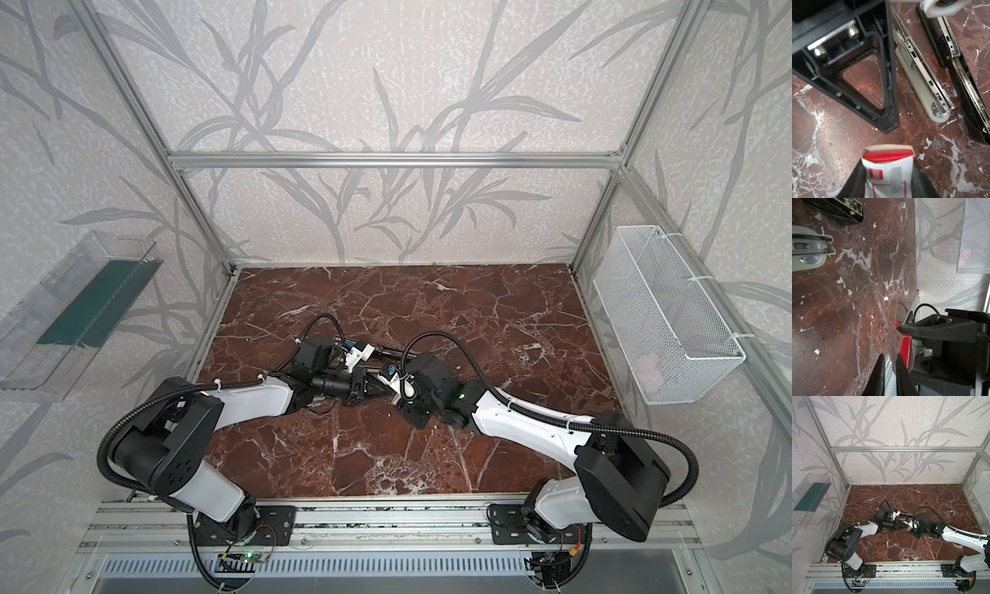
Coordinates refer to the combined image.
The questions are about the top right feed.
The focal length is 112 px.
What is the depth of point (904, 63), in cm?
21.8
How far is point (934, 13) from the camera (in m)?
0.095
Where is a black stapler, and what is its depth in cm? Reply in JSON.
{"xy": [973, 89], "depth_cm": 18.1}
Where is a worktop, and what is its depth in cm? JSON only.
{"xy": [801, 137], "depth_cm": 18.3}
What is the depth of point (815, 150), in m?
0.178
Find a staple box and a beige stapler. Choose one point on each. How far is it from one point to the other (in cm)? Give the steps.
Staple box: pixel (887, 173), depth ≈ 8.0 cm
Beige stapler: pixel (922, 80), depth ≈ 18.8 cm
Difference in the image plane ≈ 10.0 cm
Depth difference = 18.8 − 8.0 = 10.8 cm
Straight-line distance = √(difference in the image plane² + depth difference²) = √(10.0² + 10.8²) = 14.7 cm
